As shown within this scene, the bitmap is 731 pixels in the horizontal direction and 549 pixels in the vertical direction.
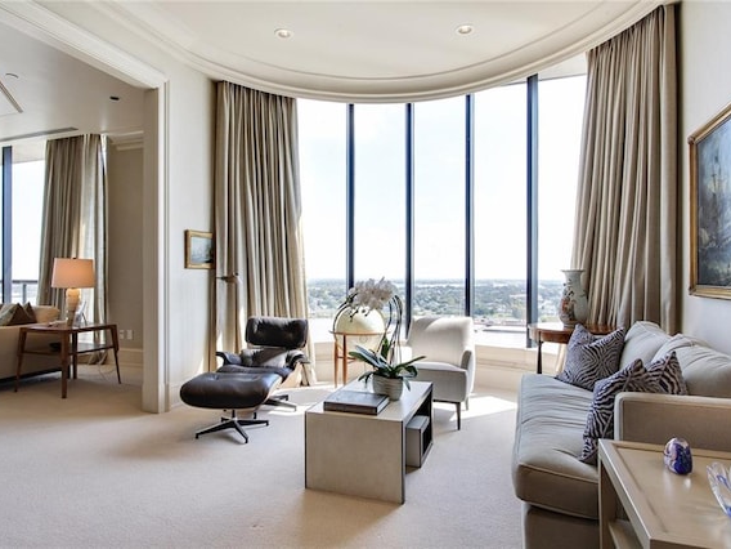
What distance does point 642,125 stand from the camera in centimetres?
332

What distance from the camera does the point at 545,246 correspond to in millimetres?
4469

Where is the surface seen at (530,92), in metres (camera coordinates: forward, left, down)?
(4.52, -1.68, -1.86)

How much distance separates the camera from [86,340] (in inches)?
230

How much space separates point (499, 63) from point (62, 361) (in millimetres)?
5103

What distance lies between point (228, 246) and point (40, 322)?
234 cm

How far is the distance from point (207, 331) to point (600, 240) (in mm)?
3710

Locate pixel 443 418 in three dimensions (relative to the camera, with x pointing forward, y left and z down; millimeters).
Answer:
(3655, -641, 1185)

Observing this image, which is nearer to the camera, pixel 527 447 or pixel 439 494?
pixel 527 447

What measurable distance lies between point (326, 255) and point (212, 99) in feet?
6.68

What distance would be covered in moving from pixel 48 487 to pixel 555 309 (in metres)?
4.25

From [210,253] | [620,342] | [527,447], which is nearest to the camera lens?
[527,447]

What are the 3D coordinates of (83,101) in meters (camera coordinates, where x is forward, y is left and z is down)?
(4.45, 2.89, -1.77)

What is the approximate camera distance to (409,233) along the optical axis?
16.4 feet

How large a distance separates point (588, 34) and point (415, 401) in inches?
129

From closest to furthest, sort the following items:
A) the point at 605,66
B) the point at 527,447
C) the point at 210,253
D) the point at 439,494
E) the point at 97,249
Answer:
the point at 527,447 → the point at 439,494 → the point at 605,66 → the point at 210,253 → the point at 97,249

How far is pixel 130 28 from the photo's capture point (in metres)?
3.41

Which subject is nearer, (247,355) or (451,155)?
(247,355)

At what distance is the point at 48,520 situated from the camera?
2095 mm

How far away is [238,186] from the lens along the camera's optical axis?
4.52m

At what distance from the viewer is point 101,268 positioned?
562cm

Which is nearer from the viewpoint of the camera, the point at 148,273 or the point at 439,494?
the point at 439,494

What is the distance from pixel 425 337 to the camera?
4.01 metres
